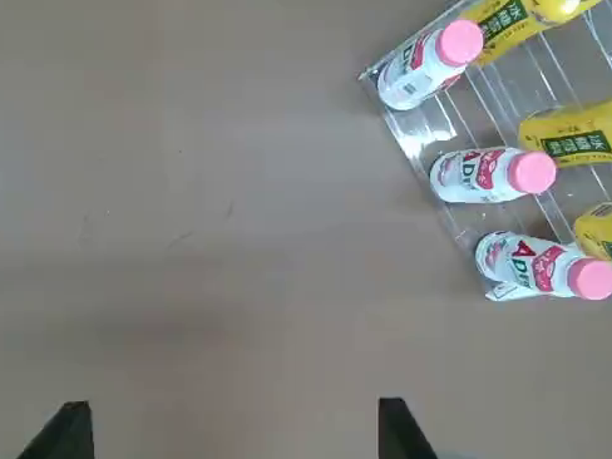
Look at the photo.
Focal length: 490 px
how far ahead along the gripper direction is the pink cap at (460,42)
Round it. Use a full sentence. Along the gripper's pointing direction, the pink cap at (460,42) lies ahead of the fingertips by 31 cm.
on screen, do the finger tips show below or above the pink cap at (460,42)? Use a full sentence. The finger tips appear below the pink cap at (460,42) in the picture.
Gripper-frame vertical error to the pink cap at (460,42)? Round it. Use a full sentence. The gripper's vertical error to the pink cap at (460,42), expressed in its own frame, is 20 cm up.
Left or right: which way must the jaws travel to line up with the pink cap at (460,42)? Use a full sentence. To center on the pink cap at (460,42), the arm must translate right.
